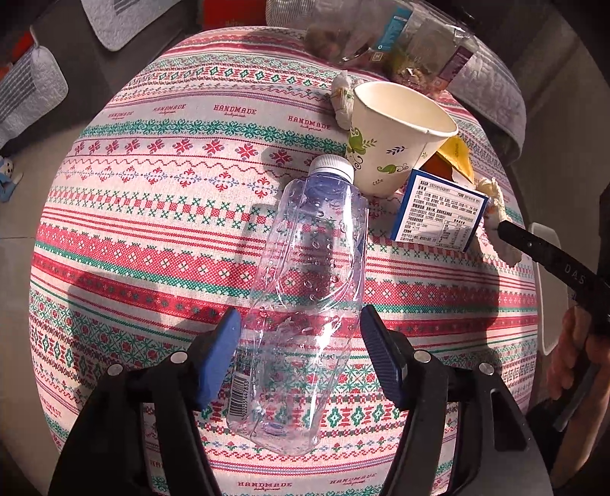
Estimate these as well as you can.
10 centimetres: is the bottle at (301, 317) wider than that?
Nope

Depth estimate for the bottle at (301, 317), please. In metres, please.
I'd say 0.106 metres.

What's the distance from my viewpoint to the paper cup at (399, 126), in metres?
I'd estimate 0.110 metres.

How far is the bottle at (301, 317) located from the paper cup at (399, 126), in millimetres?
~115 millimetres

